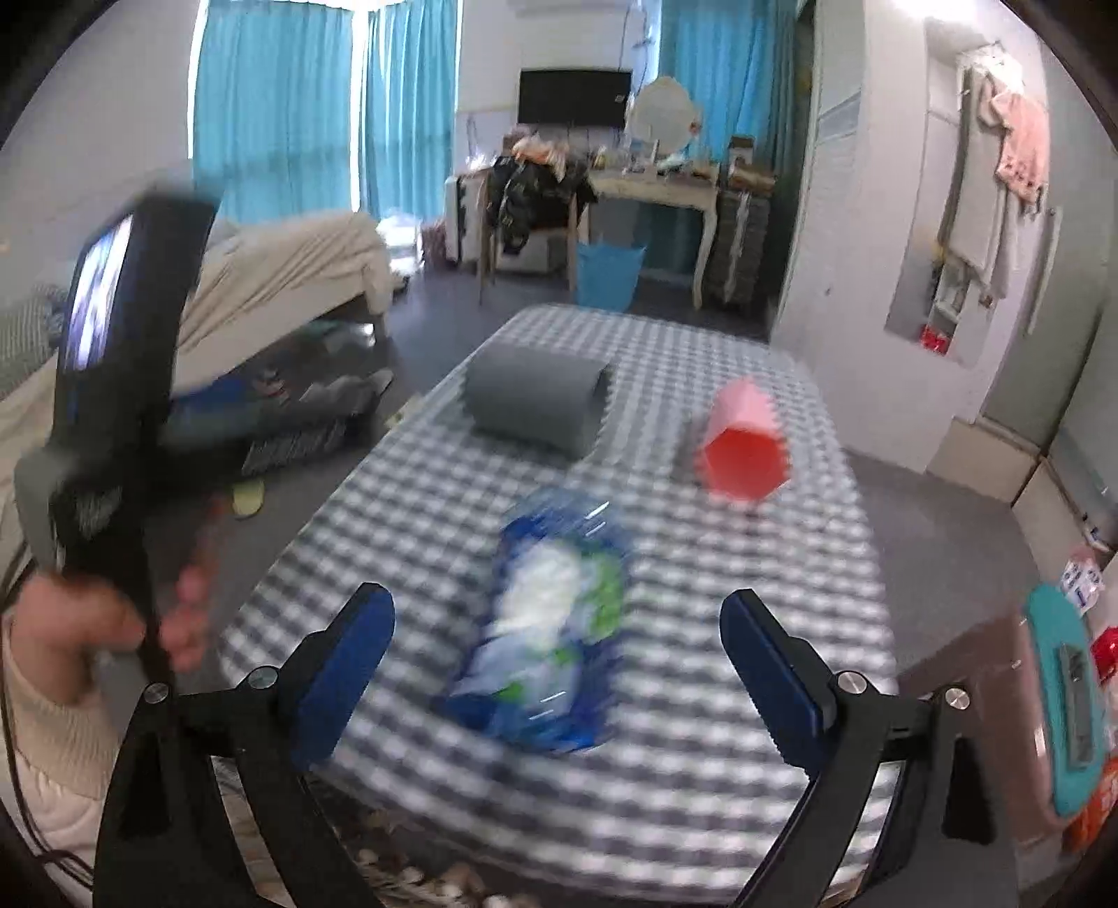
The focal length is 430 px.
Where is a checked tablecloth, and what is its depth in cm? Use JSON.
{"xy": [699, 734], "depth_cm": 16.9}
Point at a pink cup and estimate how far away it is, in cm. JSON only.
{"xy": [745, 448], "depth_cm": 27.0}
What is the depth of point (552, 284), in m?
2.304
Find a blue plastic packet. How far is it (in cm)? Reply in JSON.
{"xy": [553, 615], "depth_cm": 15.2}
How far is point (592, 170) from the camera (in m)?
1.922
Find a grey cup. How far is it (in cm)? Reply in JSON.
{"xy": [535, 399], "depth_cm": 29.6}
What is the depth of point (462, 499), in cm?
28.6
